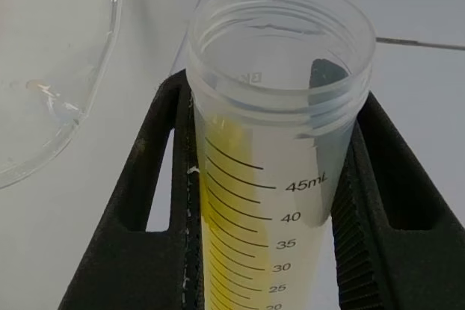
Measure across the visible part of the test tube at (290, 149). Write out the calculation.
True size ≈ 3.1 cm
Edges: (196, 146), (345, 152)
Apparent size = √((345 − 196)² + (152 − 146)²) = 149 px
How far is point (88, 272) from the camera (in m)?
0.074
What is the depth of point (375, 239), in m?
0.081
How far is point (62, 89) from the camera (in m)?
0.283
